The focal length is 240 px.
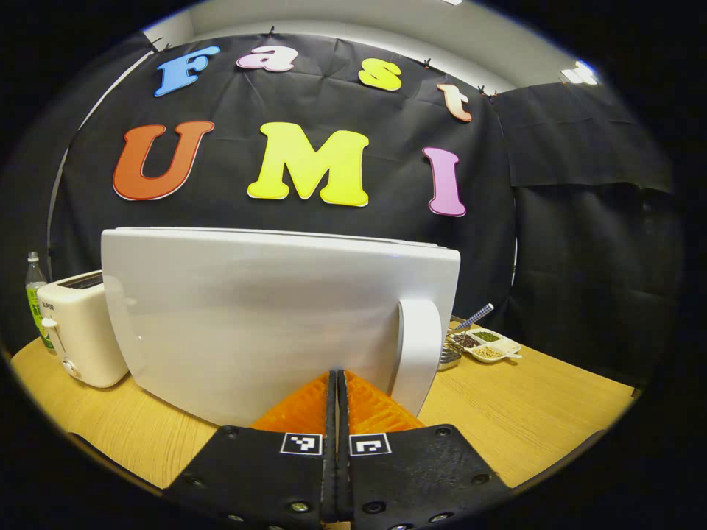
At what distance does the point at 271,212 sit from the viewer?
592 millimetres

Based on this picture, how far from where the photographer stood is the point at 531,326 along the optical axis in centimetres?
79.0

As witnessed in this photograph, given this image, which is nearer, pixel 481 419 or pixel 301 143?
pixel 481 419

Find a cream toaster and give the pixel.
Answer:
(80,331)

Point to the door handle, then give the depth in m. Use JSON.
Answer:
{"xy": [417, 352], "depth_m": 0.128}

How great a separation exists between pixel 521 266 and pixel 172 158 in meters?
1.39

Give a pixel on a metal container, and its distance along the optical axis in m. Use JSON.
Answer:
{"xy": [450, 352], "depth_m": 0.397}

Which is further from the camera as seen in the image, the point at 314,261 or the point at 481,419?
the point at 481,419

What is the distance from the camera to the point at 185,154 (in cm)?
46.4

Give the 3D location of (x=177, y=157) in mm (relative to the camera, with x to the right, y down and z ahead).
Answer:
(-491, -351, 455)

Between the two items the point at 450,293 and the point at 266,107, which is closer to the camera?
the point at 450,293

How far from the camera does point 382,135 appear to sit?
690mm

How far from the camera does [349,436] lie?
0.219ft

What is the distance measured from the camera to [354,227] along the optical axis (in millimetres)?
678

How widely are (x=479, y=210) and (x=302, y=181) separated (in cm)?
69.6

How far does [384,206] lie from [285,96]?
0.55m

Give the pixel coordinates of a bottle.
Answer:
(34,299)

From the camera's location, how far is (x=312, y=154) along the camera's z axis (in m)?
0.61

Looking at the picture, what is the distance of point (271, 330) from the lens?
0.14 m

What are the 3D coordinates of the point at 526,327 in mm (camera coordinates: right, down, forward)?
(784, 314, 809)

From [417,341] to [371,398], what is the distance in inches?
1.85
